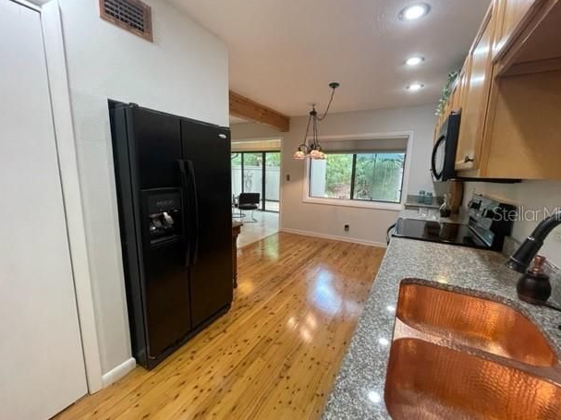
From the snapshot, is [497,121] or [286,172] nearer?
[497,121]

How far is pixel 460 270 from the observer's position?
130cm

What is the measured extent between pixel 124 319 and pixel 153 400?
1.74 feet

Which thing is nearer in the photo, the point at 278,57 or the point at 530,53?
the point at 530,53

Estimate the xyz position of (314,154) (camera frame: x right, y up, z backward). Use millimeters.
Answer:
(519, 828, -3774)

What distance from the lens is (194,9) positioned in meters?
1.81

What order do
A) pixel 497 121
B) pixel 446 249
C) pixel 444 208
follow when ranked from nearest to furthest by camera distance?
pixel 497 121
pixel 446 249
pixel 444 208

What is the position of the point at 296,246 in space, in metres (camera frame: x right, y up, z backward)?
(0.30, -0.68, -4.71)

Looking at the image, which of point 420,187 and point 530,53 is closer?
point 530,53

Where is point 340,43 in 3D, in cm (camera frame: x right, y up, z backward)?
(53, 145, -221)

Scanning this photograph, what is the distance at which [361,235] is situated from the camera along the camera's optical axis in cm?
491

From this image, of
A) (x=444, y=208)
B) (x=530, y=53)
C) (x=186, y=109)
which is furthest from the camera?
(x=444, y=208)

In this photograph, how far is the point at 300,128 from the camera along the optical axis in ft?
17.0

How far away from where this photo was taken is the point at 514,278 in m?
1.19

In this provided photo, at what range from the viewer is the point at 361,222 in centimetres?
488

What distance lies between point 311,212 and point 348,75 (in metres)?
2.95

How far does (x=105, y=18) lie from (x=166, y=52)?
38 cm

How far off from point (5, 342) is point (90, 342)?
1.31 ft

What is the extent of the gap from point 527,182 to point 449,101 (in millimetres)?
1107

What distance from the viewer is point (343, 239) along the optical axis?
201 inches

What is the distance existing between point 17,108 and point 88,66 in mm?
429

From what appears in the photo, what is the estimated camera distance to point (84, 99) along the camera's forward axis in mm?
1404

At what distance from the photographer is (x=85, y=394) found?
154 centimetres
